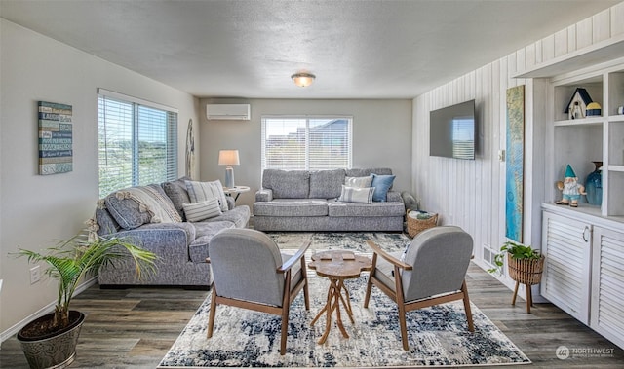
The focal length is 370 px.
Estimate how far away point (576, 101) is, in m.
2.904
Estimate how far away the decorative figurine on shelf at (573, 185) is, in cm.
290.4
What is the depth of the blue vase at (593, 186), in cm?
292.6
